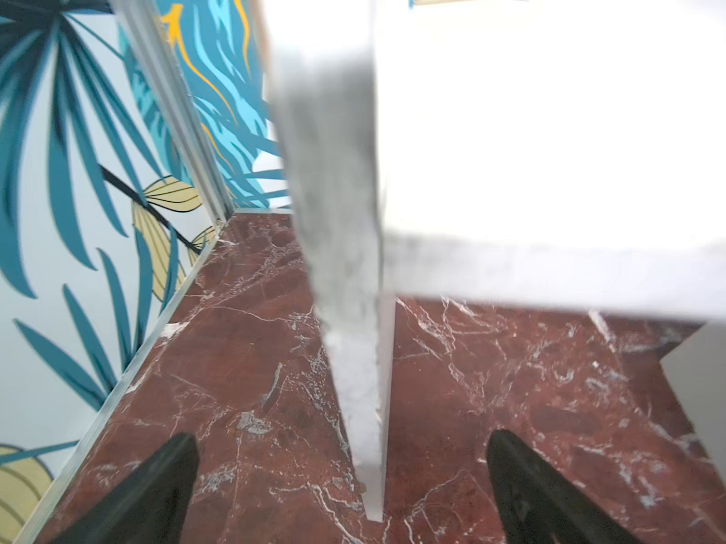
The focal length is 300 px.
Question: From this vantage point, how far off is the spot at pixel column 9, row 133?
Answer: 23.0 cm

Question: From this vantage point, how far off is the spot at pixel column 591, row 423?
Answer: 26.2 cm

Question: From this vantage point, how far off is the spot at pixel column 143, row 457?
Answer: 24.8 cm

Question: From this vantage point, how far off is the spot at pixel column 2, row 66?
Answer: 22.4 cm

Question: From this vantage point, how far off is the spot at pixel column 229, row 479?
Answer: 23.7 cm

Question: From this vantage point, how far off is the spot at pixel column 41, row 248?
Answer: 25.7 cm

